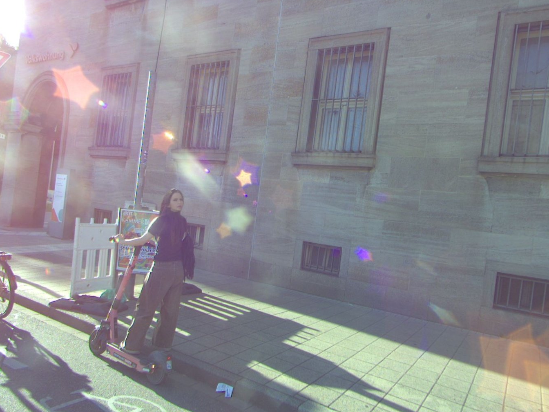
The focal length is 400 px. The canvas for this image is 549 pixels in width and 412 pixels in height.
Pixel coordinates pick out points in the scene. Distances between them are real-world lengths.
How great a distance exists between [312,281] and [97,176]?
727 cm

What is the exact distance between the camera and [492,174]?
6.02 m

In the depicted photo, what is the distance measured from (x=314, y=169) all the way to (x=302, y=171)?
262 millimetres

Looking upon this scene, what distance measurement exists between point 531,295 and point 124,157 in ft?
31.2

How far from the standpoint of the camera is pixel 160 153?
10.1 metres

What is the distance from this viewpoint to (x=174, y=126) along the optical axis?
995 cm

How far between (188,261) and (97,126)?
8958mm

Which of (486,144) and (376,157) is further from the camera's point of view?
(376,157)

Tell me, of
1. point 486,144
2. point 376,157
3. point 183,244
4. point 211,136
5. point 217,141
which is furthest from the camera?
point 211,136

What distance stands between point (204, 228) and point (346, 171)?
3.65 meters

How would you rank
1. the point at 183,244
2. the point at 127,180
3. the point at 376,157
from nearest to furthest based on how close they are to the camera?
the point at 183,244 < the point at 376,157 < the point at 127,180

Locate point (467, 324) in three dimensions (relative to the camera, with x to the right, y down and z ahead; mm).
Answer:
(2963, 1754, 6044)

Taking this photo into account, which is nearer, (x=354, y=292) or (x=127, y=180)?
(x=354, y=292)

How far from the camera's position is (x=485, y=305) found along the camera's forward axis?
5942mm

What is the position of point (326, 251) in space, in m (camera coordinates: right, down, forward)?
(1.00, 0.85, 7.63)

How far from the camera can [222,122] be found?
917 cm

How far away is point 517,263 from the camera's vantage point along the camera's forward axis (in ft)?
19.1

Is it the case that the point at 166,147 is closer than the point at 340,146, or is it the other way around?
the point at 340,146

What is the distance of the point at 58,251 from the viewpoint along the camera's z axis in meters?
9.79

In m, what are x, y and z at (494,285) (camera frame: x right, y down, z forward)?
(3.32, 1.16, 5.95)

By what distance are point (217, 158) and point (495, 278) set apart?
584 centimetres

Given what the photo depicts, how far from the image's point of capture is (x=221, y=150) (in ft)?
29.5

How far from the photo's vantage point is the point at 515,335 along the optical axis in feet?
18.7
